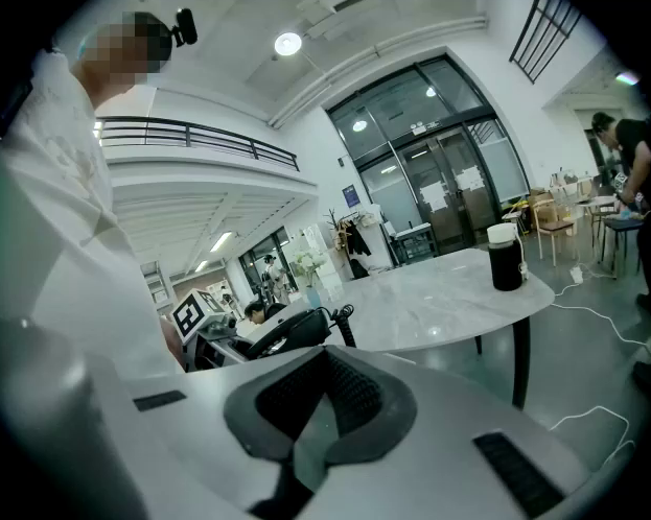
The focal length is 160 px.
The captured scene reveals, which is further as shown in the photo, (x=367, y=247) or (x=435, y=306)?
(x=367, y=247)

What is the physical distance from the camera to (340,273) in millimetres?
3213

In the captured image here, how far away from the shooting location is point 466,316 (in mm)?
260

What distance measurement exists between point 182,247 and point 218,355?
4309 millimetres

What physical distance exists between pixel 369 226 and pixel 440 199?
1.491m

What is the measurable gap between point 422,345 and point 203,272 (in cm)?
585.1

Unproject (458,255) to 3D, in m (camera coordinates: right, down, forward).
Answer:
(0.632, -0.026, 0.621)

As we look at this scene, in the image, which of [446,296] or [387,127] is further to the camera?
[387,127]

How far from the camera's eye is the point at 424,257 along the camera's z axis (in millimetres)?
2896

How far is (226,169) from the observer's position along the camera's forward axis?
172.9 cm

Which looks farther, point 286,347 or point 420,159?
point 420,159

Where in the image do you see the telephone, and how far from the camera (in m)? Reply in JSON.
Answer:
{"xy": [278, 334], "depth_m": 0.224}

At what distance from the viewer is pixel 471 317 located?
0.812 ft

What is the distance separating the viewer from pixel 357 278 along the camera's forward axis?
10.531ft

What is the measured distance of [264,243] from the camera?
4.640m

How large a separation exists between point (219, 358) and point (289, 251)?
371.7 cm

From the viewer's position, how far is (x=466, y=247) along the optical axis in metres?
2.467

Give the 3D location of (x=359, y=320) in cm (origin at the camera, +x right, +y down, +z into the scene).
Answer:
(10.8, 18.9, 47.1)
